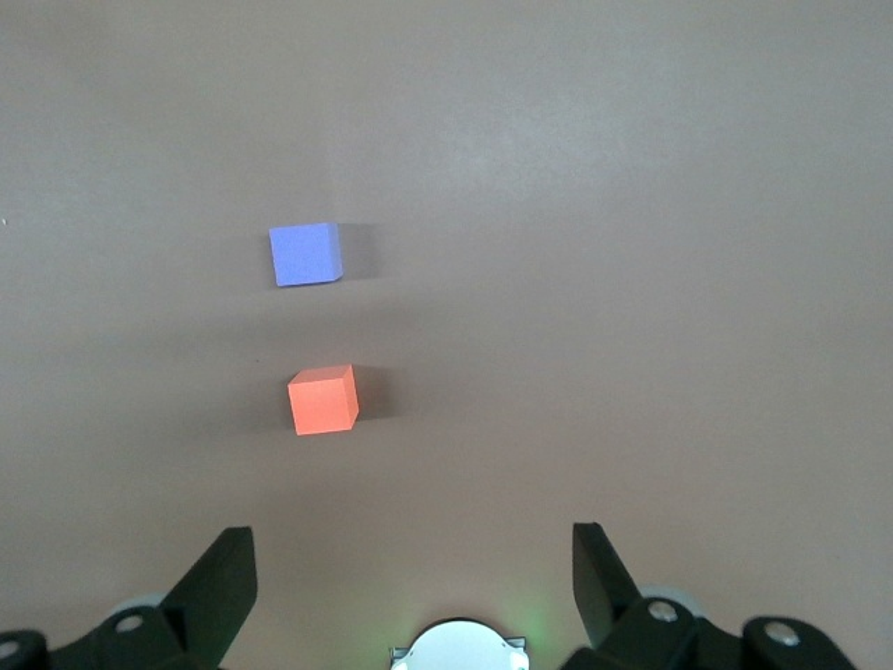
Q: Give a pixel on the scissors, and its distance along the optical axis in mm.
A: I can't tell, because I don't see any scissors.
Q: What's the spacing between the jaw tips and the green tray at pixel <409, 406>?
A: I can't find the green tray in this picture.
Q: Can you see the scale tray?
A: No.
